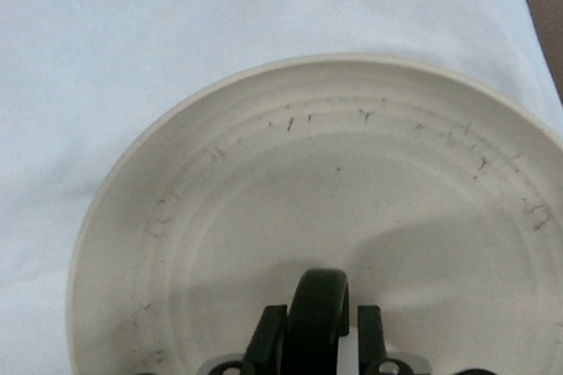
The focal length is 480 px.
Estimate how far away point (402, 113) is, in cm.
18.5
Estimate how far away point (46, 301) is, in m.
0.220
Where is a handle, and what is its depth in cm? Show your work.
Location: (316, 348)
Edges: (283, 352), (337, 359)
Size in pixels = √((337 - 283)² + (359 - 352)²) = 54 px
Physical size ≈ 1.6 cm
Depth = focal length × physical size / size in pixels = 480 × 1.6 / 54 = 14.2 cm
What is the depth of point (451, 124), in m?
0.183
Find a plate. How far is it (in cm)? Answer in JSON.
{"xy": [363, 168], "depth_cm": 19.0}
